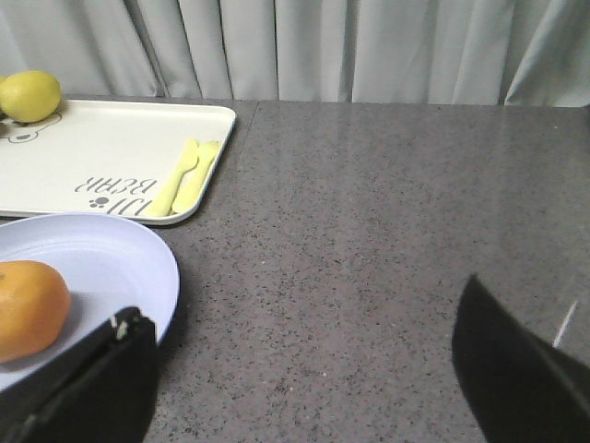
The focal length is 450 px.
Q: Sideways move to line up with the orange @ 35,299, please. (Unit: cm)
A: Left by 17.8 centimetres
Q: Give me the side offset to the plate @ 113,262, measured from the fingertips. (Unit: cm)
A: Left by 16.3 centimetres
Q: How far does the arm still need to advance before the fingertips are even with the orange @ 35,299? (Unit: cm)
A: 17.0 centimetres
